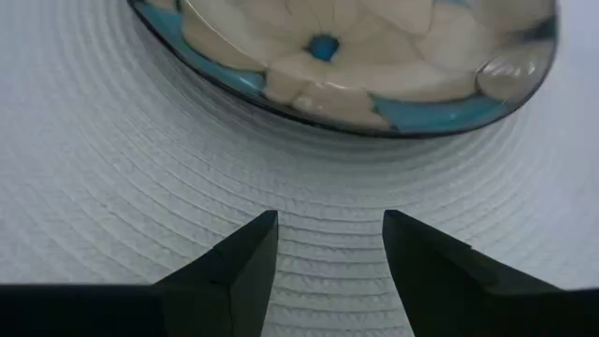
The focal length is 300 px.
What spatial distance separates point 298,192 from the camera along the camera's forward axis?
0.366 ft

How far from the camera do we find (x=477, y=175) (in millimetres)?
135

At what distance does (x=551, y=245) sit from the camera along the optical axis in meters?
0.130

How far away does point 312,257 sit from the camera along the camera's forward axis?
0.104 metres

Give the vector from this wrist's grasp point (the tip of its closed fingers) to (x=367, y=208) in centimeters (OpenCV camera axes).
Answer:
(1.4, -0.4, 0.6)

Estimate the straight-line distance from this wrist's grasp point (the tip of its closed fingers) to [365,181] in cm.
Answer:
2.2

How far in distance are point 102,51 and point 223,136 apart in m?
0.066

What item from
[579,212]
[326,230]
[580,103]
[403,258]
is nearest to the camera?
[403,258]

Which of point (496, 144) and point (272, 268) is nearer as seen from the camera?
point (272, 268)

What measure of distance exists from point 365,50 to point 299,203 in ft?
0.259

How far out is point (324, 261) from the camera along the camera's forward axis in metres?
0.104

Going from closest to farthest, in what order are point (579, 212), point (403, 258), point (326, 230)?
point (403, 258), point (326, 230), point (579, 212)

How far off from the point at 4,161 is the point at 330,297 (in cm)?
12.1

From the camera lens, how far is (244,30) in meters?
0.127

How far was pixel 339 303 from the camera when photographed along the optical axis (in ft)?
0.330

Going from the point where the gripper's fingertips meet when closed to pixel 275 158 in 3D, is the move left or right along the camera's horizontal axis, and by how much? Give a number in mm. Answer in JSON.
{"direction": "left", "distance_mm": 20}

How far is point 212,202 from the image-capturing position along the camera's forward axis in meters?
0.105

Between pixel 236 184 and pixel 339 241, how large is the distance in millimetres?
42

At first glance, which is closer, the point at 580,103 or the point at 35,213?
the point at 35,213

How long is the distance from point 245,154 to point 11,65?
0.098 meters

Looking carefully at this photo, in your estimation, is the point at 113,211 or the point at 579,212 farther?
the point at 579,212

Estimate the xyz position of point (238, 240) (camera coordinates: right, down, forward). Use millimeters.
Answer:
(-16, 18, 78)

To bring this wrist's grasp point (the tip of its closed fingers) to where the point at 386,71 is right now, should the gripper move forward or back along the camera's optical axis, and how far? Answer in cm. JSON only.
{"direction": "forward", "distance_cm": 2.7}

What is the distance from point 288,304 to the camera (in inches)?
3.86

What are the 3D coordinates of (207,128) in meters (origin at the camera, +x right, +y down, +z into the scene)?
(-0.036, -0.016, 0.115)

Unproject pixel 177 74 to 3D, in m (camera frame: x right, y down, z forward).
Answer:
(-0.052, -0.040, 0.126)

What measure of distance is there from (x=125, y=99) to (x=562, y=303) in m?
0.137
